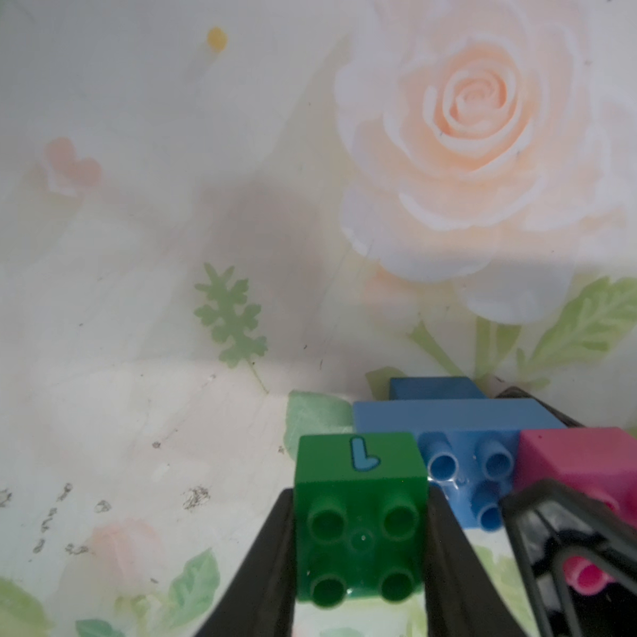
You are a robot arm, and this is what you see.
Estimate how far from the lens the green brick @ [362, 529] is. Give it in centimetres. about 8.2 cm
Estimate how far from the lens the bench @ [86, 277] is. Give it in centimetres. about 12.6 cm
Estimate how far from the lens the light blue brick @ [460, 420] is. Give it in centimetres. about 11.4 cm
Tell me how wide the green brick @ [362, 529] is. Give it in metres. about 0.030 m
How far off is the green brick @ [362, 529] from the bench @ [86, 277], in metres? about 0.121 m
